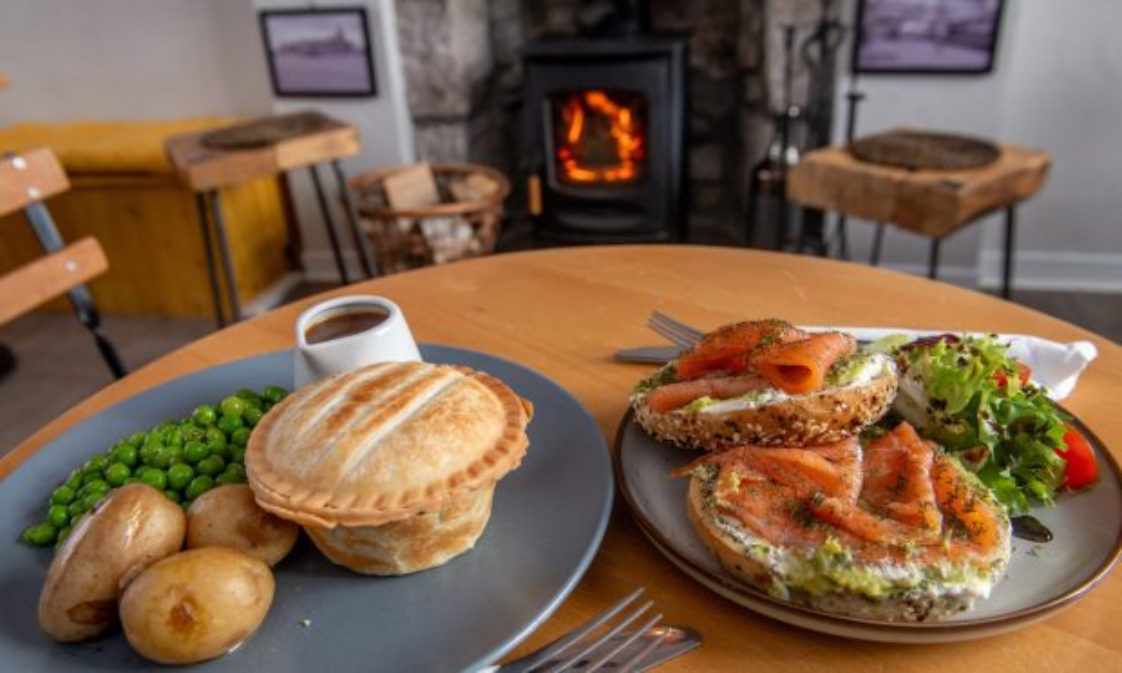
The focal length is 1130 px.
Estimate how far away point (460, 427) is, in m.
0.441
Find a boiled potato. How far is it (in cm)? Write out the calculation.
Location: (107, 559)
Endpoints: (47, 634), (161, 494)
Size in pixels = √((161 − 47)² + (634 − 494)²) = 181 px
Physical size ≈ 6.4 cm
Distance = focal length × physical size ÷ size in pixels = 1130 × 6.4 ÷ 181 = 40.0 cm
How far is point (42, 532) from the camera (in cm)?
45.3
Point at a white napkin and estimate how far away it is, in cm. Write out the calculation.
Location: (1021, 346)
Endpoints: (804, 328), (1086, 364)
Size in pixels = √((1086 − 804)² + (364 − 328)²) = 284 px
Physical size ≈ 13.7 cm
Distance = focal length × physical size ÷ size in pixels = 1130 × 13.7 ÷ 284 = 54.5 cm
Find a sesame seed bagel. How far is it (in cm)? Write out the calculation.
Location: (846, 567)
Endpoints: (697, 534), (990, 588)
Size in pixels = √((990 − 697)² + (588 − 534)²) = 298 px
Physical size ≈ 10.3 cm
Distance = focal length × physical size ÷ size in pixels = 1130 × 10.3 ÷ 298 = 39.1 cm
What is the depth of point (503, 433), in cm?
45.4
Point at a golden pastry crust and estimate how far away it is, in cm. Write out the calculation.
Location: (384, 445)
Endpoints: (247, 471), (525, 417)
Size in pixels = √((525 − 247)² + (471 − 417)²) = 283 px
Physical size ≈ 10.9 cm
Distance = focal length × physical size ÷ size in pixels = 1130 × 10.9 ÷ 283 = 43.5 cm
